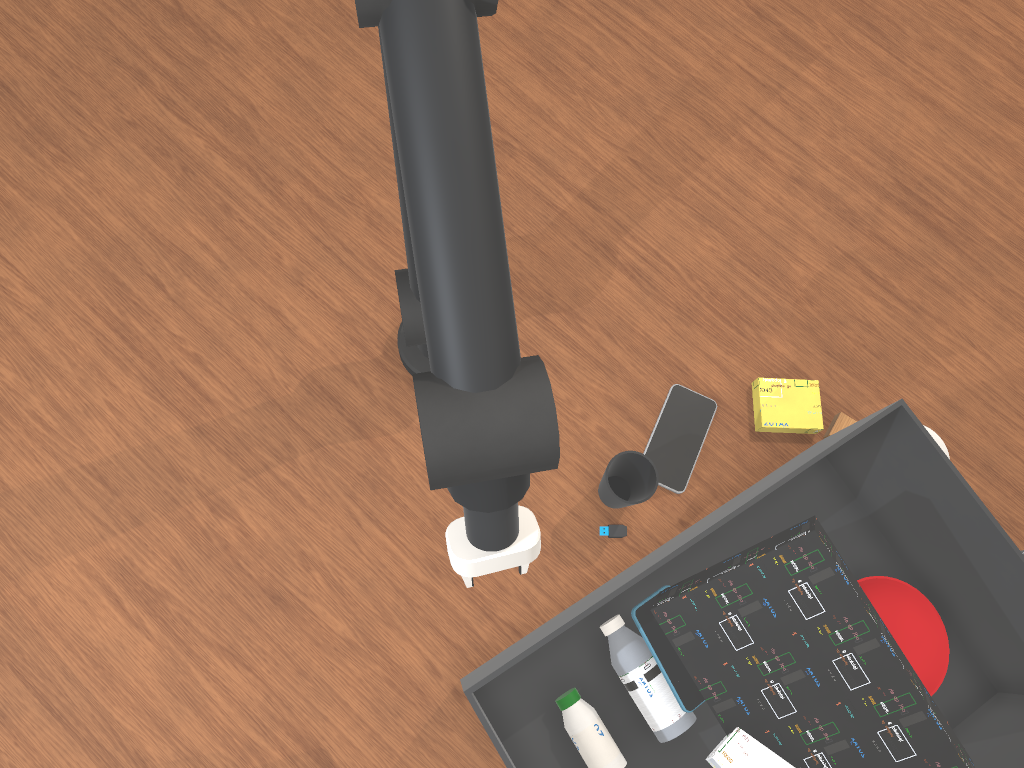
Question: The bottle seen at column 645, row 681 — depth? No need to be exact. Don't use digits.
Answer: Ninety-six centimetres.

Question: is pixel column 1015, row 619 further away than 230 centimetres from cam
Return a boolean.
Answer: False

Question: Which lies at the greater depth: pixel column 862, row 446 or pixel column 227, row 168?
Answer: Pixel column 227, row 168.

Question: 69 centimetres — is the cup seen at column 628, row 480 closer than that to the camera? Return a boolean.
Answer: False

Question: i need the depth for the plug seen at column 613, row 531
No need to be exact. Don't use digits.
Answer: One hundred five centimetres.

